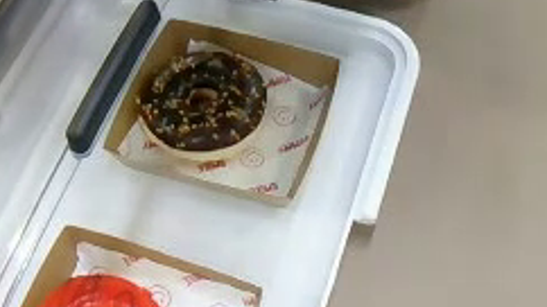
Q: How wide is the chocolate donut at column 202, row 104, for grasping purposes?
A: roughly 3.7 inches
